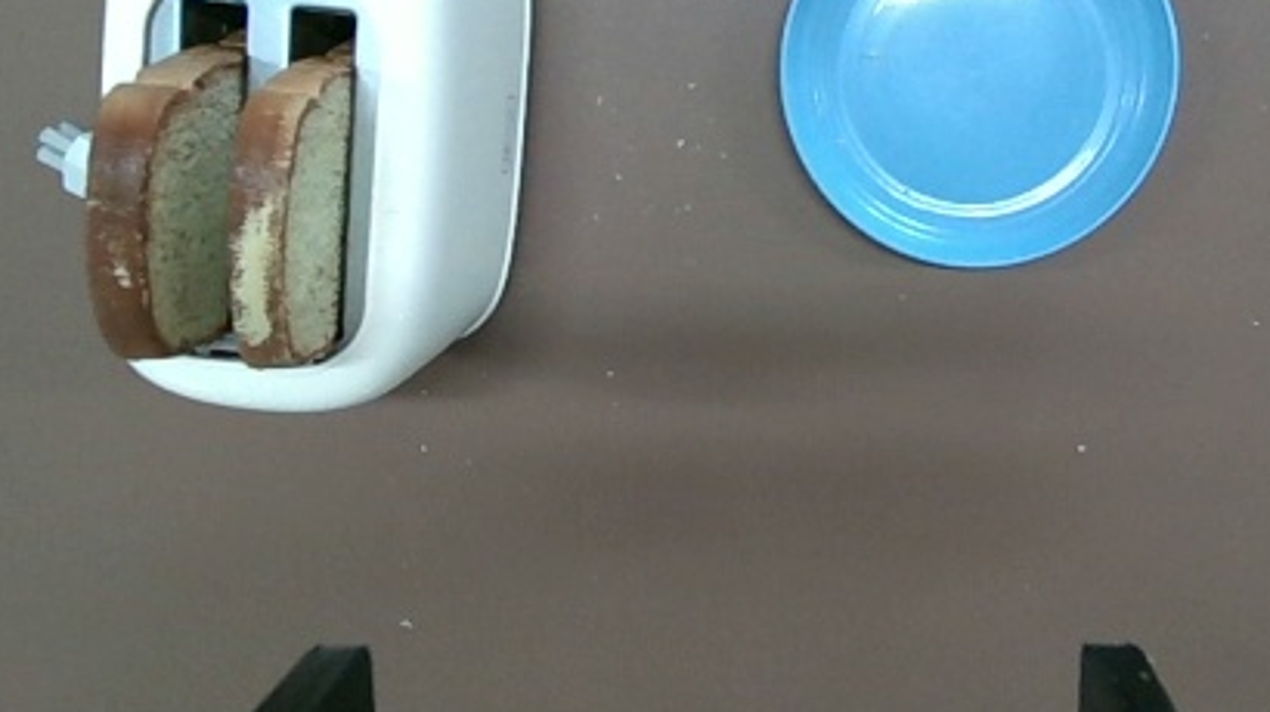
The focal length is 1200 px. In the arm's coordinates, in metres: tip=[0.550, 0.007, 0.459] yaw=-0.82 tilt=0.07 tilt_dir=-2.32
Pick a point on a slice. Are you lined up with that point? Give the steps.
Slice: pixel (159, 165)
Spot straight below the gripper: (783, 192)
Offset right in the image ≈ -0.204 m
Offset up in the image ≈ 0.045 m
Image right, in the arm's axes = (cos(yaw), sin(yaw)) = (cos(-0.82), sin(-0.82)) = (0.682, -0.731)
Image up, in the arm's axes = (-sin(yaw), cos(yaw)) = (0.731, 0.682)
Move = offset right * image right + offset up * image up = -0.204 * (0.682, -0.731) + 0.045 * (0.731, 0.682) = (-0.106, 0.180) m
Target = tip + move = (0.550, 0.007) + (-0.106, 0.180) = (0.444, 0.187) m
Distance to move = sqrt((-0.106)^2 + 0.180^2) = 0.209 m
Lined up (within 0.02 m)? 0.209 >= 0.02, so no
